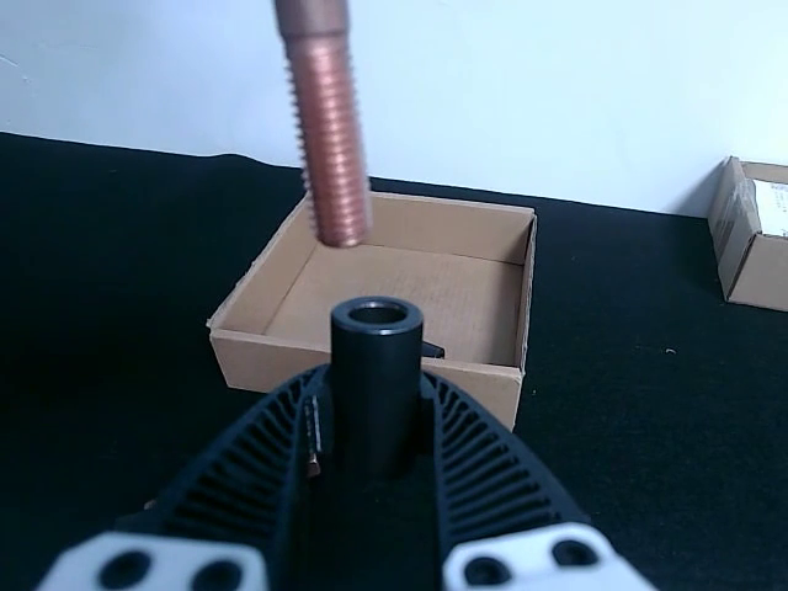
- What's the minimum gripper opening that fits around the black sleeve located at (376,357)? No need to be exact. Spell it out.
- two centimetres
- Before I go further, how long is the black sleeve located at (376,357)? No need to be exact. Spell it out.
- four centimetres
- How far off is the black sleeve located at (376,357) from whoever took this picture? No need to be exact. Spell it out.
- eleven centimetres
